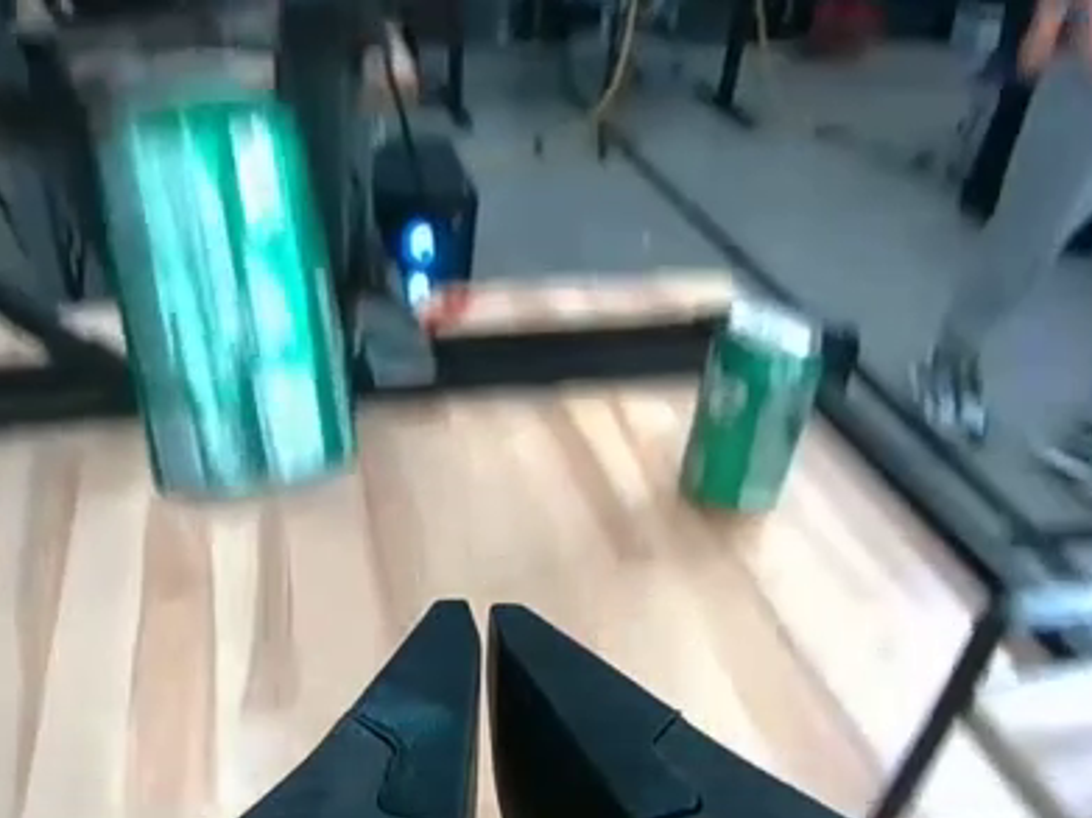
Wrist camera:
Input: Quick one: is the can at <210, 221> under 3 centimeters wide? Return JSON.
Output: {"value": false}
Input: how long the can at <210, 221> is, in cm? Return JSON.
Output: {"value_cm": 11.5}
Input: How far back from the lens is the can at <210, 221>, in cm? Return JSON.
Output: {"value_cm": 24.9}
